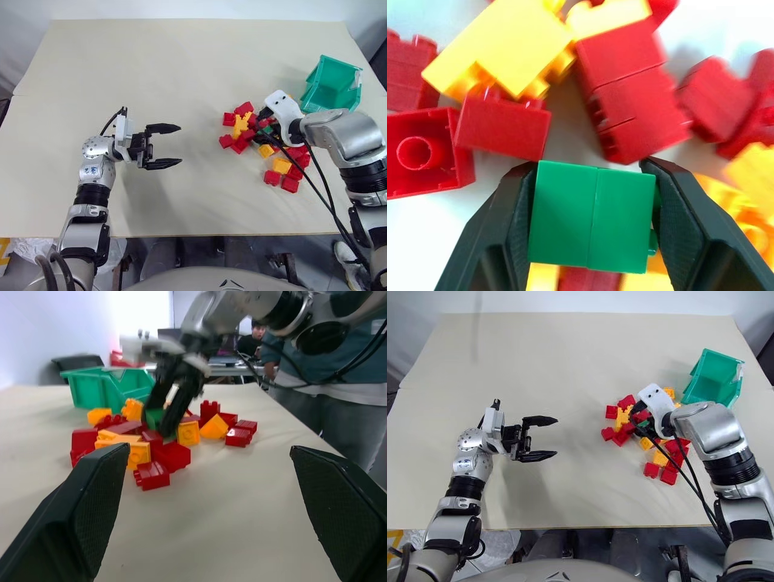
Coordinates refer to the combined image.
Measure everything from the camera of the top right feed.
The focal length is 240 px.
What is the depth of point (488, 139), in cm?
8.1
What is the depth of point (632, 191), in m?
0.081
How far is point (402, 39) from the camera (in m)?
0.099
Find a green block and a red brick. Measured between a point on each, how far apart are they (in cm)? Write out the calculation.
Green block: pixel (593, 219), depth ≈ 7.9 cm
Red brick: pixel (501, 127), depth ≈ 8.2 cm
Offset in the image plane ≈ 4.4 cm
Depth offset = 8.2 - 7.9 = 0.3 cm
Straight-line distance = sqrt(offset in the image plane^2 + depth offset^2) = sqrt(4.4^2 + 0.3^2) = 4.4 cm
